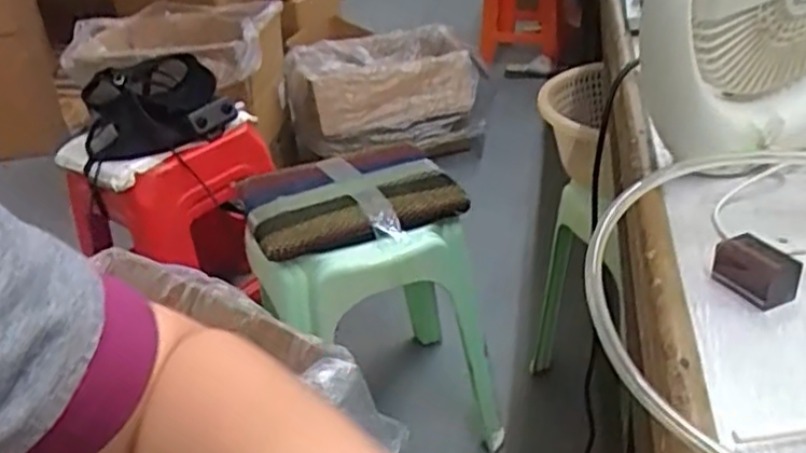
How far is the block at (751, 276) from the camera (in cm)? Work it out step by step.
Edges: (715, 248), (797, 293)
Physical size ≈ 5.1 cm
Size in pixels = √((797 - 715)² + (293 - 248)²) = 94 px
Focal length ≈ 730 px
Depth = focal length × physical size / size in pixels = 730 × 5.1 / 94 = 39.6 cm
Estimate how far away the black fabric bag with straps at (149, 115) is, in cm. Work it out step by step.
Edges: (86, 143), (236, 110)
Physical size ≈ 28.4 cm
Size in pixels = √((236 - 86)² + (143 - 110)²) = 154 px
Depth = focal length × physical size / size in pixels = 730 × 28.4 / 154 = 134.6 cm
